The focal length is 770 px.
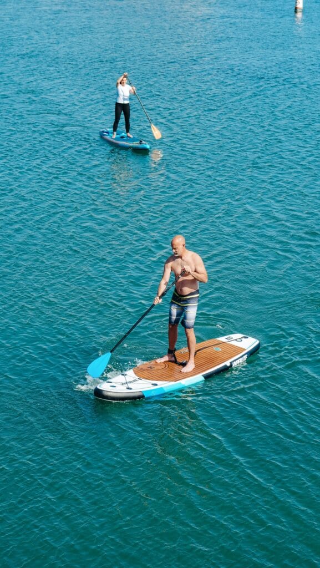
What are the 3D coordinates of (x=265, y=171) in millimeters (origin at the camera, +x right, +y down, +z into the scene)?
(4646, -4952, 33875)

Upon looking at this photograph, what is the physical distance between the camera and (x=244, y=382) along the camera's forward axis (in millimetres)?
19531

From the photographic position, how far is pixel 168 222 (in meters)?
29.0

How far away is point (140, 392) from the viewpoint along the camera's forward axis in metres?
18.6

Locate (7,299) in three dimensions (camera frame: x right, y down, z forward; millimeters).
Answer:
(-4684, 485, 23594)

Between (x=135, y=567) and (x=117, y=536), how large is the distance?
843 mm

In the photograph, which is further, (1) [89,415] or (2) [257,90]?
(2) [257,90]

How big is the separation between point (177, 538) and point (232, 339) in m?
7.16

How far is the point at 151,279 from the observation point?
24.6 meters

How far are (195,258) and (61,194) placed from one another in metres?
15.0

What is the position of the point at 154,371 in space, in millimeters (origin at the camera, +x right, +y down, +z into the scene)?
(-140, 2210, 19438)

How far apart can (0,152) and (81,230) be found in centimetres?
996

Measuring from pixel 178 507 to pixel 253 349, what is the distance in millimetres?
6049

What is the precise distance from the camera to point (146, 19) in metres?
67.6

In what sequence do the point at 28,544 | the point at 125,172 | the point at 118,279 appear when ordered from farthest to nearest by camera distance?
the point at 125,172
the point at 118,279
the point at 28,544

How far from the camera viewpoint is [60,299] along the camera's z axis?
931 inches

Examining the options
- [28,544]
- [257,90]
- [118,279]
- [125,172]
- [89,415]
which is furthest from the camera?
[257,90]

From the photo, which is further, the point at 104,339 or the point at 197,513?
the point at 104,339

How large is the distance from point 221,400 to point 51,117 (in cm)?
2629

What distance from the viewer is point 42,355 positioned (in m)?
20.6

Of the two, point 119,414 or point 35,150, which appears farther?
point 35,150

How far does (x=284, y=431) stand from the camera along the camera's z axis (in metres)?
17.6

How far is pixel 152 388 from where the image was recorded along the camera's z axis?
18.7m
